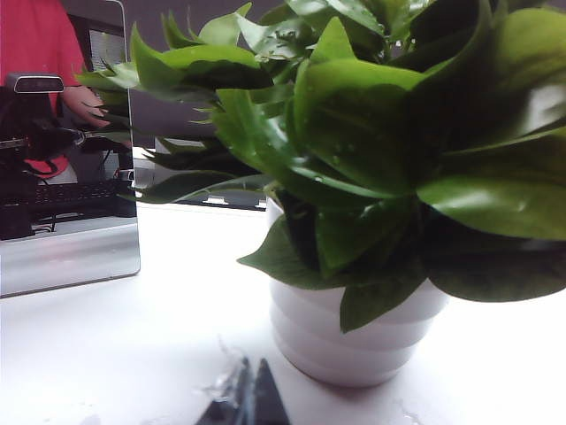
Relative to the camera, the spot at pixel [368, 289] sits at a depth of 0.173 metres.
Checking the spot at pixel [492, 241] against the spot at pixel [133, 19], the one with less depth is the spot at pixel [492, 241].
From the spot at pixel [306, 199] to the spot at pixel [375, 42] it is 0.098 metres.
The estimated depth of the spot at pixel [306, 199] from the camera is 0.140 metres.
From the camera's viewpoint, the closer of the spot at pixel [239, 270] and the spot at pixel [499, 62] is the spot at pixel [499, 62].
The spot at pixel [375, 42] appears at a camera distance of 0.191 metres.
